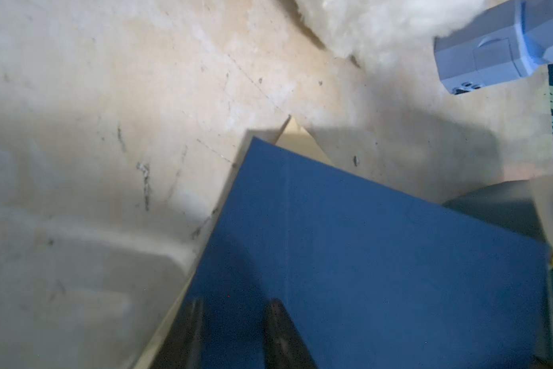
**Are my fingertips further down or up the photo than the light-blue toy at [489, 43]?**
Down.

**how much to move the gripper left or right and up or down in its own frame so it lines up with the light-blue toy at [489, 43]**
Right 0.204 m and up 0.071 m.

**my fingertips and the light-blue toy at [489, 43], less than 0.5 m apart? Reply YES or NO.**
YES.

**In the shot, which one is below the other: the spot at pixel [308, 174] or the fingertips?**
The fingertips.

